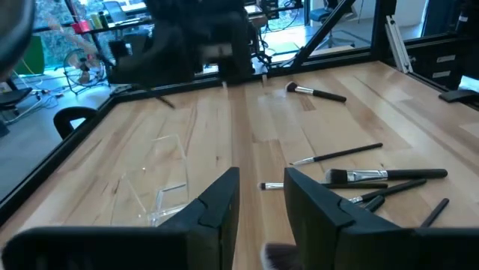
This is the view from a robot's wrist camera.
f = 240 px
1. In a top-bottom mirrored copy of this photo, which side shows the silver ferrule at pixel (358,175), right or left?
Right
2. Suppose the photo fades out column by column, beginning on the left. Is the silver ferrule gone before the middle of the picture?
No
